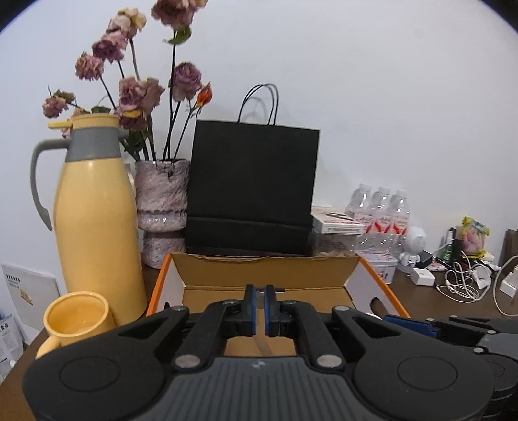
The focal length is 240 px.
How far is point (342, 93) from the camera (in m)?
0.51
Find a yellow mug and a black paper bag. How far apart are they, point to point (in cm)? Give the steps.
Yellow mug: at (78, 316), depth ≈ 24.8 cm
Black paper bag: at (252, 177), depth ≈ 46.6 cm
Gap in the image plane ≈ 32.7 cm
Depth gap = 46.6 − 24.8 = 21.8 cm
Distance = √(gap in the image plane² + depth gap²) = √(32.7² + 21.8²) = 39.3 cm
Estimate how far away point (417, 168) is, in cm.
57.8
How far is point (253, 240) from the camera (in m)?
0.50
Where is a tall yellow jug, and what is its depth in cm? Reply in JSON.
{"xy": [94, 205], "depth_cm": 25.3}
